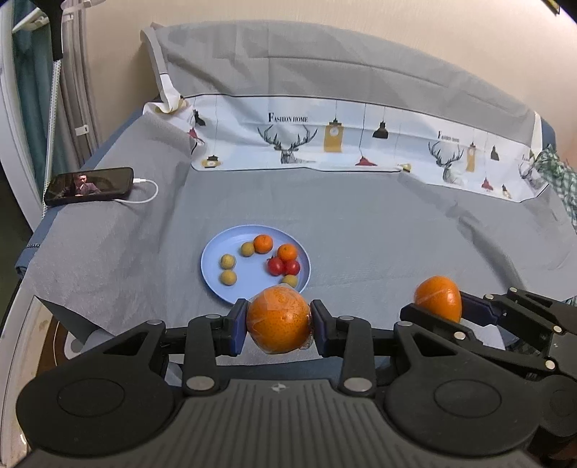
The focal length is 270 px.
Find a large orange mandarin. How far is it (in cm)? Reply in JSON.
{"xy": [277, 315], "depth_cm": 12.0}
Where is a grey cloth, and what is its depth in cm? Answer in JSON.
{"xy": [373, 233], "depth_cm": 60.3}
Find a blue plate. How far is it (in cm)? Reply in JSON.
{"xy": [253, 277], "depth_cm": 47.4}
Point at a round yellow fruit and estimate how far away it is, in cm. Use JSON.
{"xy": [227, 277], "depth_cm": 44.4}
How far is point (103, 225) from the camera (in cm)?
32.2
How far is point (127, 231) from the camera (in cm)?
35.8
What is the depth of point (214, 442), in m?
0.04
